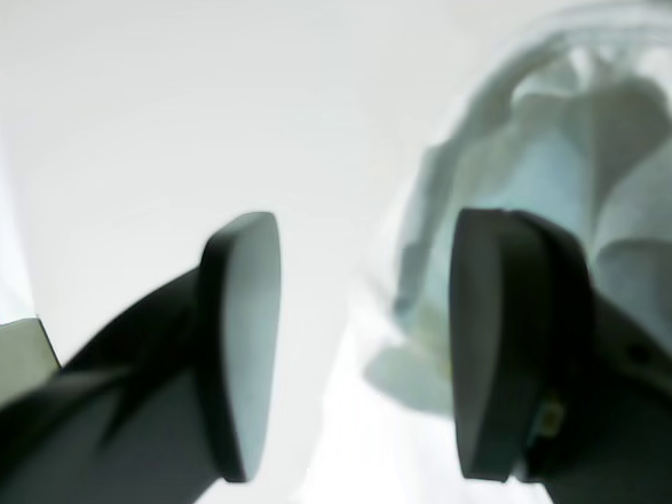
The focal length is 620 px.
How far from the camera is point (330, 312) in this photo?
0.741 feet

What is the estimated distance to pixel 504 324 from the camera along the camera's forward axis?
81 millimetres

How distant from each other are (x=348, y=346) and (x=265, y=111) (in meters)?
0.089

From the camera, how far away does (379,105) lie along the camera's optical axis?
179 millimetres

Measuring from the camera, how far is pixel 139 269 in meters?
0.397

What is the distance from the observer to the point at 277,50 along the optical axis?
215mm

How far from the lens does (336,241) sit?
0.213m

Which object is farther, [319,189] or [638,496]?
[319,189]

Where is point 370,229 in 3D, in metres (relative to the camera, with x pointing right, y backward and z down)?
(0.011, -0.196, -0.007)

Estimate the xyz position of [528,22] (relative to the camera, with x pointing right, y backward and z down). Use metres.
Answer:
(0.041, -0.132, -0.048)

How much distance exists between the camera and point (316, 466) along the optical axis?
266 millimetres

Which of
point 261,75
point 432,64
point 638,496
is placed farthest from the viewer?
point 261,75

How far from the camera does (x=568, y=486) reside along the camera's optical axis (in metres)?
0.087

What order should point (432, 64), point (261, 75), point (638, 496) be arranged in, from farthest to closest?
point (261, 75)
point (432, 64)
point (638, 496)

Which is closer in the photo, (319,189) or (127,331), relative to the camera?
(127,331)

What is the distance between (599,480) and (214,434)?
5.5cm

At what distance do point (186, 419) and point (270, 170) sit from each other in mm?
159

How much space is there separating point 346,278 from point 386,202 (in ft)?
0.123

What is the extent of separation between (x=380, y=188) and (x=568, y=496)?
116 mm

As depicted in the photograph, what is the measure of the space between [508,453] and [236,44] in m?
0.191

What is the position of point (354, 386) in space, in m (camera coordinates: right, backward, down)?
(0.007, -0.224, 0.049)

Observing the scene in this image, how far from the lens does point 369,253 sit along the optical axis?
0.653 ft

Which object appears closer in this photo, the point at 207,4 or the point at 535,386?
the point at 535,386
